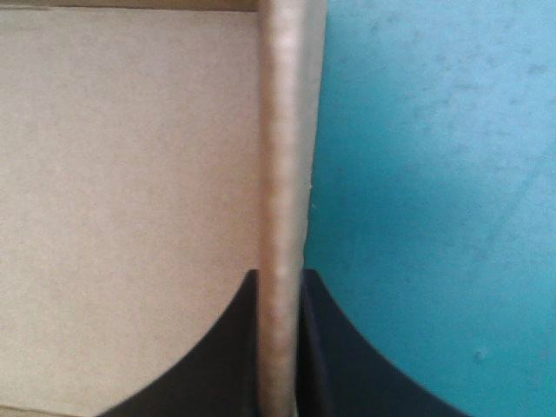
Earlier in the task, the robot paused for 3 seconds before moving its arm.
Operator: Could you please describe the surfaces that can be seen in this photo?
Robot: There is a plain tan surface on the left and a mottled teal-blue surface on the right.
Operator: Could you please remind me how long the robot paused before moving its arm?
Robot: 3 seconds
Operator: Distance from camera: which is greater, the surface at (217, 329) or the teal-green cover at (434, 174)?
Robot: The teal-green cover at (434, 174).
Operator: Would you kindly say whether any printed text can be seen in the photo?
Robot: No, none is visible.
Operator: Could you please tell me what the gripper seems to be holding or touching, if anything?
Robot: The dark gripper tips are at the upright tan cardboard-like edge, though it isn't clear whether they are touching it.
